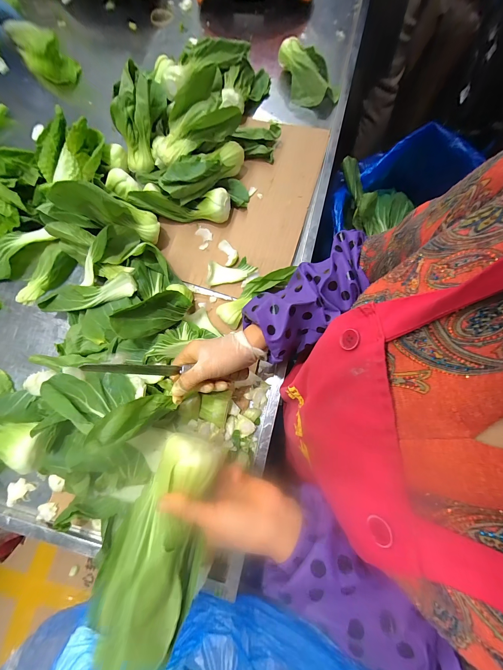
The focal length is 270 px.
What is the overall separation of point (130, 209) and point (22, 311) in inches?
11.21

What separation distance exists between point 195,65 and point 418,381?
2.366 feet

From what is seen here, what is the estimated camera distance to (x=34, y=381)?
0.43 m

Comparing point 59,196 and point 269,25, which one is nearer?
point 59,196

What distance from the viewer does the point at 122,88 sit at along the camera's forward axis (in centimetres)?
48.7

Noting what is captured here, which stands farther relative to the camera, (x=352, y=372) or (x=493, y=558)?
(x=352, y=372)

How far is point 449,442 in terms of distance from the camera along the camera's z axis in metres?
0.17

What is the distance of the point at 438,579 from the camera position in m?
0.16

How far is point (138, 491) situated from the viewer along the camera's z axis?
397 millimetres

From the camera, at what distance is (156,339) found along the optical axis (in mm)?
403

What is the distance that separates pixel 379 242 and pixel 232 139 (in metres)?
0.38

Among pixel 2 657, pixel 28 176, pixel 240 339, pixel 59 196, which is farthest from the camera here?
pixel 2 657

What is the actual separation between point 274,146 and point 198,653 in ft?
2.80

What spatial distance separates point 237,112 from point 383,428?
0.55m

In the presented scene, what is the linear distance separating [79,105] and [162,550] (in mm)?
930

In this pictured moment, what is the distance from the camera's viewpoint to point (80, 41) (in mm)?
763

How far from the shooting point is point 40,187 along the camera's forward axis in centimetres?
49.2

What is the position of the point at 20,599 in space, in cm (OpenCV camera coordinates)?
(-55.4, 63.4, 64.1)

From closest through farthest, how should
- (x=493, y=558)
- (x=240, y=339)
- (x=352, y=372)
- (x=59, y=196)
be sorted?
1. (x=493, y=558)
2. (x=352, y=372)
3. (x=240, y=339)
4. (x=59, y=196)

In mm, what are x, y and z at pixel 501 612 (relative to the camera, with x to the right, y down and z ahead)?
(132, 146, 141)

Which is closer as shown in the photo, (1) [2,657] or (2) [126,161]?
(2) [126,161]

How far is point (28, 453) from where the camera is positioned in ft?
1.31

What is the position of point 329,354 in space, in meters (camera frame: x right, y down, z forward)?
(0.072, 0.018, 0.244)
